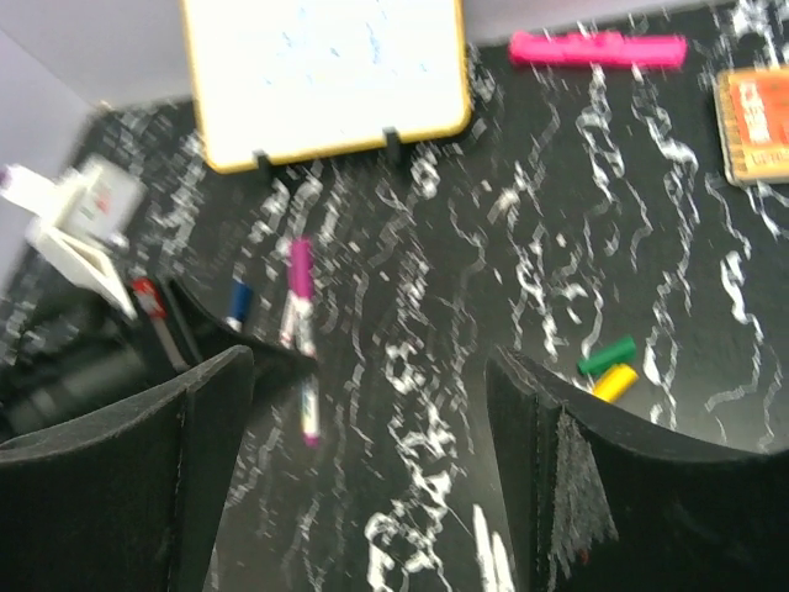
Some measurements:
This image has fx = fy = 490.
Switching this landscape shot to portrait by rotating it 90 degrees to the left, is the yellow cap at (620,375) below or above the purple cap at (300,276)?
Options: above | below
above
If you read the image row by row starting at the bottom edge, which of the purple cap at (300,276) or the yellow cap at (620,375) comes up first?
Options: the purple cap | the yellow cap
the yellow cap
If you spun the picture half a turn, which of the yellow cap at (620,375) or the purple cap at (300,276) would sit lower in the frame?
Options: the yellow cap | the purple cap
the purple cap
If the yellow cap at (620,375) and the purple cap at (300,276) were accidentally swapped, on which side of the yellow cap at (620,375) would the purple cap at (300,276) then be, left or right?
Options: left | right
right
